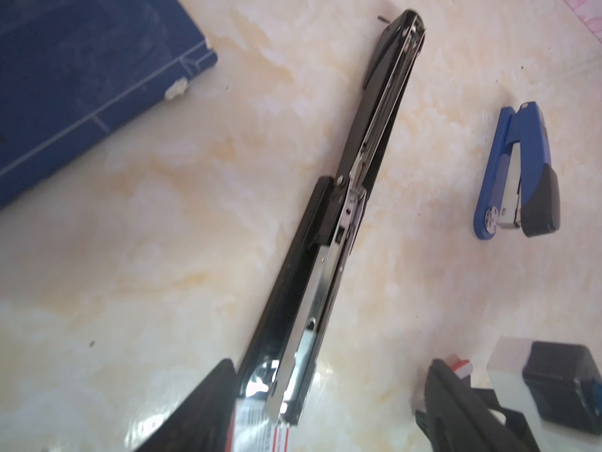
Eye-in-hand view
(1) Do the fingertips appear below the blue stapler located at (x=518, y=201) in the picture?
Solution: yes
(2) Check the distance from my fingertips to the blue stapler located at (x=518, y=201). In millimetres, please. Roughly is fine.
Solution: 278
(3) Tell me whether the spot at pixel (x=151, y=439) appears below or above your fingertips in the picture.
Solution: below
